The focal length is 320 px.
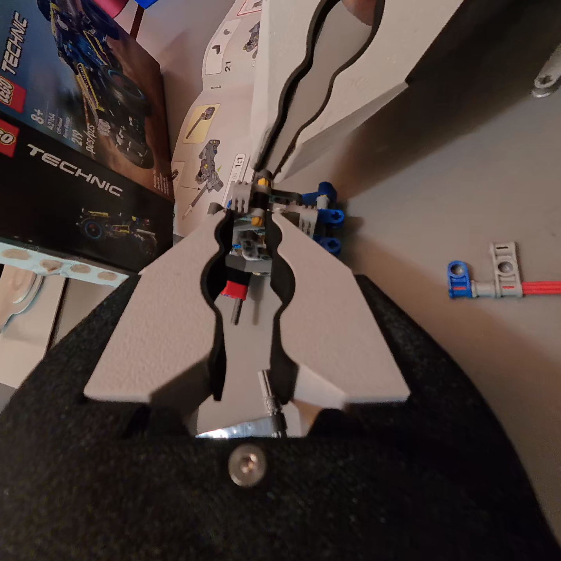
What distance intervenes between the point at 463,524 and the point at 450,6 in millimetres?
140

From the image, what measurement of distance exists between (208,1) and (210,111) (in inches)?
6.52

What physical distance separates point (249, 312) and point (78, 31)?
25.4 cm

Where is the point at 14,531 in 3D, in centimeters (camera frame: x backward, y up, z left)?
(-4.4, -3.4, 3.7)

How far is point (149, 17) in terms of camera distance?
14.15 inches

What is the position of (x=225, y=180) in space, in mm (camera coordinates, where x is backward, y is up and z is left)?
(-224, 76, 43)

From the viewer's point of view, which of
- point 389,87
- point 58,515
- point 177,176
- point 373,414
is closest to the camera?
point 58,515

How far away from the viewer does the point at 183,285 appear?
9.0 centimetres

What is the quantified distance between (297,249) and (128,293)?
0.055m

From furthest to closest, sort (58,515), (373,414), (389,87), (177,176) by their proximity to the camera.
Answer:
(177,176), (389,87), (373,414), (58,515)

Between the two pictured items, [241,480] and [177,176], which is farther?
[177,176]

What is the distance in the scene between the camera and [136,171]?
0.220 meters

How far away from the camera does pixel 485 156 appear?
15.4 cm

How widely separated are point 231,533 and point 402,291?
5.28 inches

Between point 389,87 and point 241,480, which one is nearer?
point 241,480

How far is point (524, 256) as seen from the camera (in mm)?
141

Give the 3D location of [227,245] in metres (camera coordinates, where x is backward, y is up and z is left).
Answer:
(-0.120, 0.015, 0.022)

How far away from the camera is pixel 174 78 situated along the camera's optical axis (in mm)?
298

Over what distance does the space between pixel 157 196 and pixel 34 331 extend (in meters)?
0.214

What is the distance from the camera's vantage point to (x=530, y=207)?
14.3 centimetres

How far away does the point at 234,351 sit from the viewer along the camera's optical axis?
0.648 ft

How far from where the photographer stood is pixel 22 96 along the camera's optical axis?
0.155 metres
